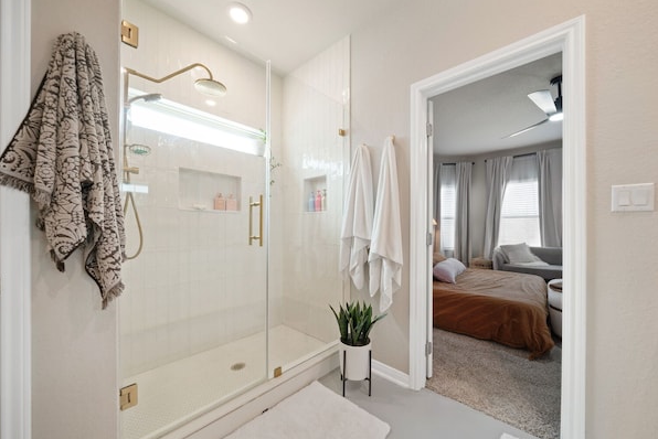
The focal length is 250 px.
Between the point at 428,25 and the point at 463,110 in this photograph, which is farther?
the point at 463,110

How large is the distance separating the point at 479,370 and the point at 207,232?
2524 millimetres

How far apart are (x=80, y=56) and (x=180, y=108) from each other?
1160mm

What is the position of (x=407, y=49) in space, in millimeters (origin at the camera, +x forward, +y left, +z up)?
(1815, -566, 1213)

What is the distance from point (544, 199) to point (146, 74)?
6.20 meters

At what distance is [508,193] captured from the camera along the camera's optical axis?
5.20 metres

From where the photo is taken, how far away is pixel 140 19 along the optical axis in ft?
6.20

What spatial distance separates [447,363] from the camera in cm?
206

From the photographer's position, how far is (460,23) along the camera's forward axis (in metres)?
1.57

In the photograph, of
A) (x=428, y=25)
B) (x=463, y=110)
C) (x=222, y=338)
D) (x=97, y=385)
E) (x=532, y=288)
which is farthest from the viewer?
(x=463, y=110)

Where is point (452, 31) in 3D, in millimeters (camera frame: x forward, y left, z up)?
(1609, -783, 1190)

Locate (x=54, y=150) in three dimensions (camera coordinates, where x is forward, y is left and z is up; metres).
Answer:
(0.85, 0.89, 0.22)

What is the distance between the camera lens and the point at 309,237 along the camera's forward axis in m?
2.47

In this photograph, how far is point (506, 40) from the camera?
1.41m

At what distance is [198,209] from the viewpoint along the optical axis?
2.18 meters

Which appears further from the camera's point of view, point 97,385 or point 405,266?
point 405,266

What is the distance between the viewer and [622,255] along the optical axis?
1.09m

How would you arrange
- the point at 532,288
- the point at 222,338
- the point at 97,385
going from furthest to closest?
the point at 532,288
the point at 222,338
the point at 97,385

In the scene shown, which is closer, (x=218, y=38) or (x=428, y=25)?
(x=428, y=25)

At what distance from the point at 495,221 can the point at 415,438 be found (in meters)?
5.13

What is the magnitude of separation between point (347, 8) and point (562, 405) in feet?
9.24

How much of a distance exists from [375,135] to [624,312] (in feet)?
5.58

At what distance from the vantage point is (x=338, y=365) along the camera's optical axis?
2.02 m
